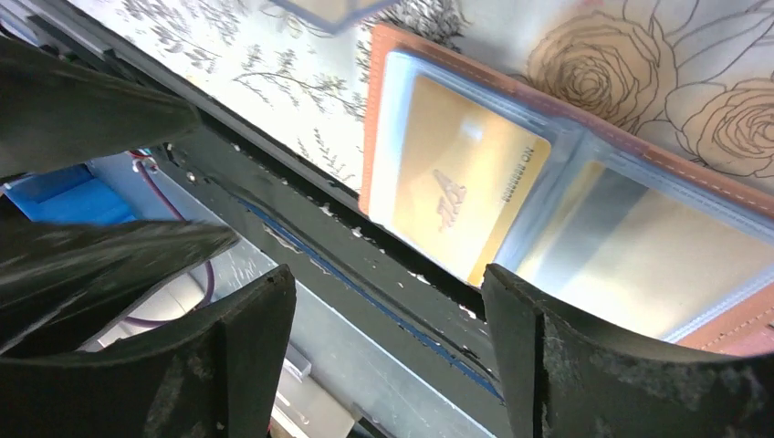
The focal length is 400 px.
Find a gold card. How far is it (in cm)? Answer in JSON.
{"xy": [474, 159], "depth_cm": 14.7}
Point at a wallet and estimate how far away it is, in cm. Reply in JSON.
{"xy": [508, 182], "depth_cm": 14.4}
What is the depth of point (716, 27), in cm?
9.2
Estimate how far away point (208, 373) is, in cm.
8.0
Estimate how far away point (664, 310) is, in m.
0.146
